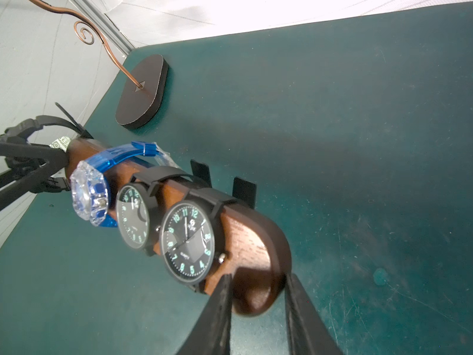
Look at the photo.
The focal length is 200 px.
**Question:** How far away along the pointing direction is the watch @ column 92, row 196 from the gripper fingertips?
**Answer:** 5.5 centimetres

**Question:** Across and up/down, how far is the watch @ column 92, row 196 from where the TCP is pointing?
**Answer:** Left: 11.7 centimetres, up: 1.1 centimetres

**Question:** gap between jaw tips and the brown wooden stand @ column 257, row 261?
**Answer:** 1.2 centimetres

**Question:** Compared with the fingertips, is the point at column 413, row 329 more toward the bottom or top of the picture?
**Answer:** Bottom

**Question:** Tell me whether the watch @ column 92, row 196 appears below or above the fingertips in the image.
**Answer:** Above

